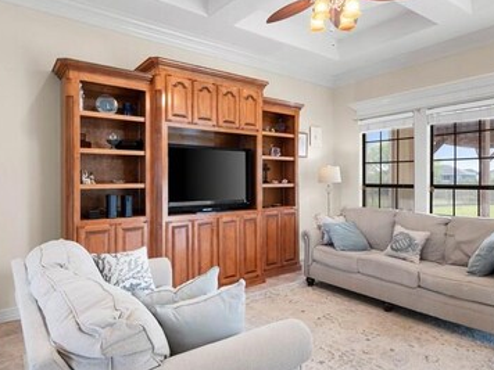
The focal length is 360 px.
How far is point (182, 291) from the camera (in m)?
1.604
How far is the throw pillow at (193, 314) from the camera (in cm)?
140.5
